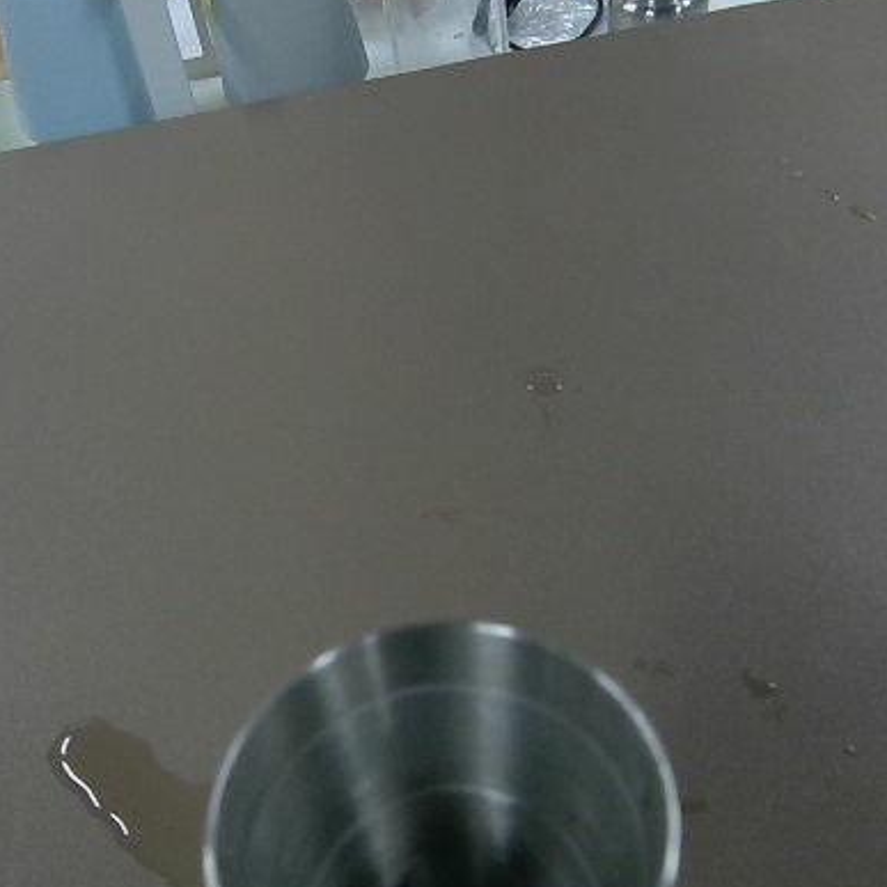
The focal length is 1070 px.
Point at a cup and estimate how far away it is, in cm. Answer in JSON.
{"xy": [450, 771], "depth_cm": 20.5}
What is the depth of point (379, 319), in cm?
35.2
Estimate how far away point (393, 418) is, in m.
0.318
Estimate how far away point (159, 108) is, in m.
0.506
